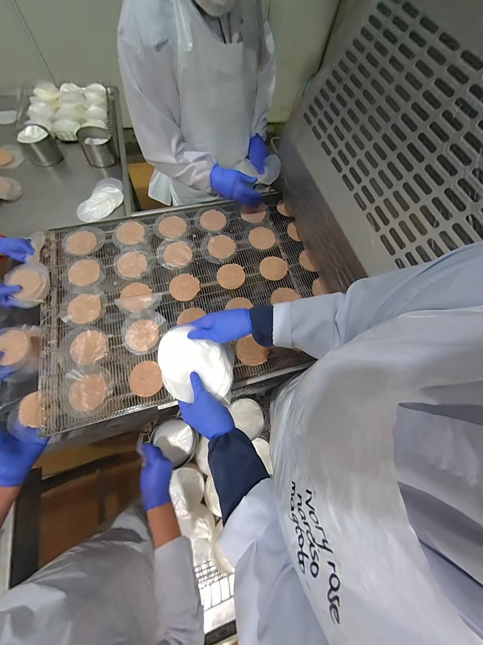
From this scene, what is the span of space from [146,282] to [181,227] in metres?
0.22

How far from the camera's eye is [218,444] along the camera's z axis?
1.211 feet

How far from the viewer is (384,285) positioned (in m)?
0.32

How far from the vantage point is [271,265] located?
68.8 cm

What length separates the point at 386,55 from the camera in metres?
0.43

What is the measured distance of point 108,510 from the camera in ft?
3.84

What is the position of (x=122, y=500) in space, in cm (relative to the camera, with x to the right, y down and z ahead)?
(-66.8, 99.9, 123.8)

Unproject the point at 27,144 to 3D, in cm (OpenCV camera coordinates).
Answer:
(-101.1, -83.6, 103.6)

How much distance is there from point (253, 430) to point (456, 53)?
0.95 m

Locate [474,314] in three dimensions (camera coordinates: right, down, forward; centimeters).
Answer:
(17.1, -0.6, 16.1)

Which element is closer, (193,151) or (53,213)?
(193,151)

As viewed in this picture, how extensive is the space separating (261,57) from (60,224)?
110.4 centimetres

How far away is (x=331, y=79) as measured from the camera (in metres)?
0.52

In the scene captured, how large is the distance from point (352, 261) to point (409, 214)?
0.13m

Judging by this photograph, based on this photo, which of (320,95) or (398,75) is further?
(320,95)

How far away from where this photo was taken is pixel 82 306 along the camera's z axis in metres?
0.61

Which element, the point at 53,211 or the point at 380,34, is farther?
the point at 53,211

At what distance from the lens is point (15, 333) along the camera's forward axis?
556mm

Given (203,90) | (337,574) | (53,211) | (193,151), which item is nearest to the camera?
(337,574)

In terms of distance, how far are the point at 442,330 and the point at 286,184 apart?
2.178ft

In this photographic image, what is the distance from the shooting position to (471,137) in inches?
13.53

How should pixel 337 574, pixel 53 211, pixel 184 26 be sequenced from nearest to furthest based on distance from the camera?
pixel 337 574 < pixel 184 26 < pixel 53 211

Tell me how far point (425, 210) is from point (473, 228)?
0.08 metres
